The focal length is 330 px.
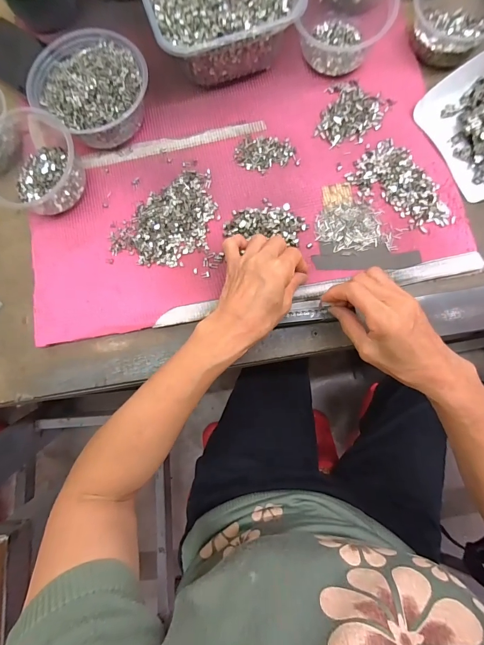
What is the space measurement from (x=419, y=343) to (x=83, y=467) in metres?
0.326

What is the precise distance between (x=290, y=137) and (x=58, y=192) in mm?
292

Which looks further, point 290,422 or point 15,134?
point 290,422

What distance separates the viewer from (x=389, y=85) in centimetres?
41.4

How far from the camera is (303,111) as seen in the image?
418 mm

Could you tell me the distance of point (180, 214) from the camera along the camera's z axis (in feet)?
1.287

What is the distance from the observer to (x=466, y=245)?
37.8 centimetres

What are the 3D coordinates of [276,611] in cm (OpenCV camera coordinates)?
(2.4, 20.2, 22.8)

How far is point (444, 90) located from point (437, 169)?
3.80 inches

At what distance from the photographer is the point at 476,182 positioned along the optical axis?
39.6cm

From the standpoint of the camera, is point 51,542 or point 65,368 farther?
point 65,368

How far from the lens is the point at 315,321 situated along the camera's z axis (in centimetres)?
35.9

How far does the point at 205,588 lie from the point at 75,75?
1.719ft

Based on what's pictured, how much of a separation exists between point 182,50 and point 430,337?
398 mm

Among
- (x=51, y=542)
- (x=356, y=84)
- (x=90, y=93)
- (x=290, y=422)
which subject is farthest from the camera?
(x=290, y=422)

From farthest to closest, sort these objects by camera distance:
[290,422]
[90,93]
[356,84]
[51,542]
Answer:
[290,422] > [356,84] > [90,93] > [51,542]

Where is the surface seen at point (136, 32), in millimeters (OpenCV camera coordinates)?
(-140, -386, 434)

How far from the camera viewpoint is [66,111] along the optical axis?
370 millimetres

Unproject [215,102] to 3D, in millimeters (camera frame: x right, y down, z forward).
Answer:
(-35, -290, 430)

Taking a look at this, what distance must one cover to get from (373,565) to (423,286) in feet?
0.955

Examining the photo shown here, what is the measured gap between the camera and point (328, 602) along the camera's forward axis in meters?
0.242

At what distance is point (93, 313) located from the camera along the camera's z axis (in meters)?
0.386

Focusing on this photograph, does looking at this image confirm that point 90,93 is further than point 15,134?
No
